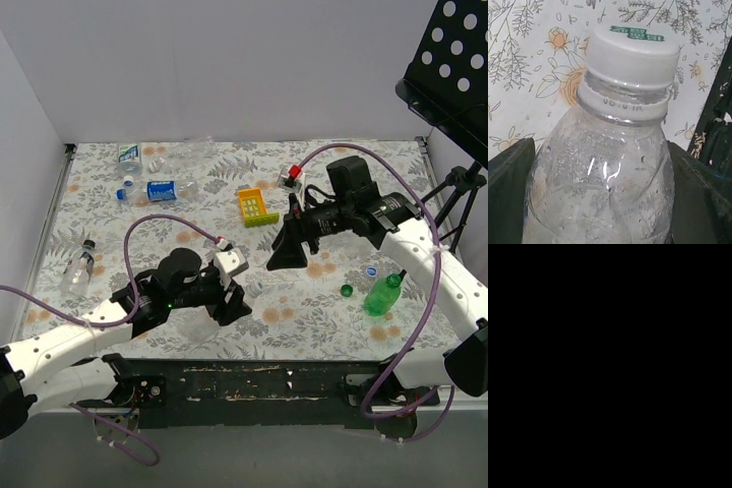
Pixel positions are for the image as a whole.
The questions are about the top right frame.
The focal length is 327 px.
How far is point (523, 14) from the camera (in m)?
0.30
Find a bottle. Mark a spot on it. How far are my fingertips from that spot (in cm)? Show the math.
Where the fingertips would meet: pixel (598, 148), depth ≈ 14.9 cm
Bottle: pixel (601, 190), depth ≈ 10.7 cm
Ahead = object depth - fingertip depth = 10.7 - 14.9 = -4.2 cm
Right of the fingertips ≈ 0.1 cm
Down from the fingertips ≈ 0.9 cm
Distance = √(ahead² + right² + down²) = √((-4.2)² + 0.1² + 0.9²) = 4.3 cm
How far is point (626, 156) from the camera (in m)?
0.11
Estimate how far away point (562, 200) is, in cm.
11.0
